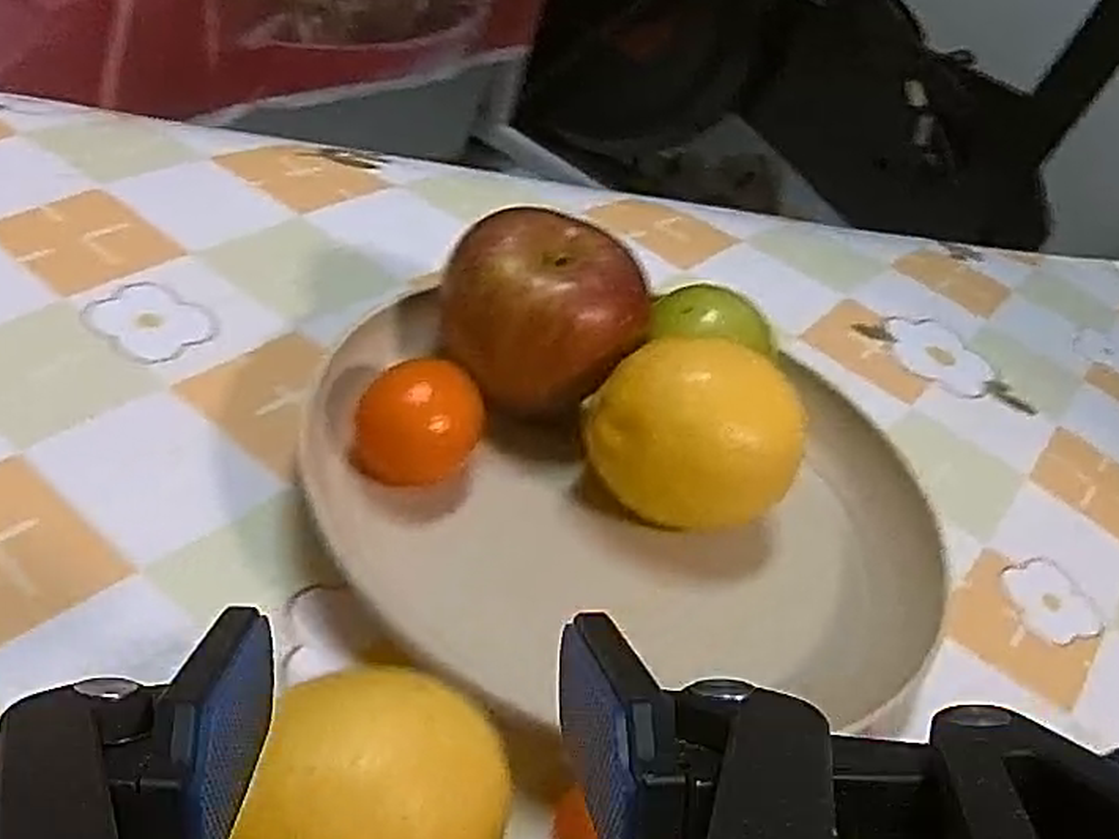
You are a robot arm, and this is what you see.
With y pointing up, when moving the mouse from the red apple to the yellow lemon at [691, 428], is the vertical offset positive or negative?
Negative.
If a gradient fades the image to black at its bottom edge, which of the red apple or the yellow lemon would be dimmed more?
The yellow lemon.
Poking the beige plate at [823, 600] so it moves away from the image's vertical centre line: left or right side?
Left.
